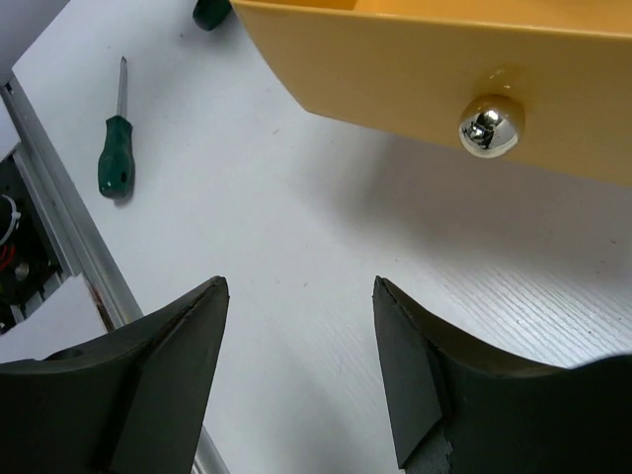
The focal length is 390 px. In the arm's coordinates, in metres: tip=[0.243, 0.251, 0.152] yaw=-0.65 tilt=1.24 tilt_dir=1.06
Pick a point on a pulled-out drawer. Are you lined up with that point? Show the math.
Pulled-out drawer: pixel (444, 59)
Going straight down, the gripper lands at: (378, 326)
Gap right in the image ≈ 0.062 m
Gap up in the image ≈ 0.069 m
Image right, in the arm's axes = (cos(yaw), sin(yaw)) = (cos(-0.65), sin(-0.65)) = (0.796, -0.605)
Image up, in the arm's axes = (-sin(yaw), cos(yaw)) = (0.605, 0.796)
Move = gap right · image right + gap up · image up = 0.062 · (0.796, -0.605) + 0.069 · (0.605, 0.796) = (0.091, 0.017) m
Target = tip + move = (0.243, 0.251) + (0.091, 0.017) = (0.334, 0.268) m
Distance to move = √(0.091² + 0.017²) = 0.093 m
Lined up (within 0.02 m)? 0.093 ≥ 0.02, so no
